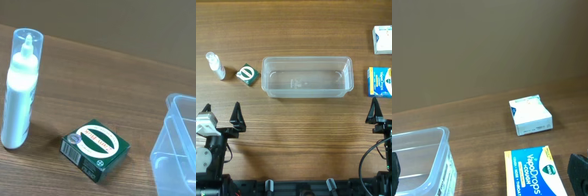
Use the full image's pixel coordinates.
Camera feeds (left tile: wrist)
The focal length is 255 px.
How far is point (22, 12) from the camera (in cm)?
57.5
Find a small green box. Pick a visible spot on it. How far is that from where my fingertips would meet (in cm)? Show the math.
Where the fingertips would meet: pixel (105, 165), depth ≈ 9.5 cm
Small green box: pixel (95, 149), depth ≈ 30.1 cm
Forward = object depth − fingertip depth = 30.1 − 9.5 = 20.6 cm
Right of the fingertips ≈ -1.3 cm
Down from the fingertips ≈ 5.3 cm
Straight-line distance = √(forward² + right² + down²) = √(20.6² + (-1.3)² + 5.3²) = 21.3 cm
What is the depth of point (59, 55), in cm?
53.7
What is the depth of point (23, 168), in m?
0.281
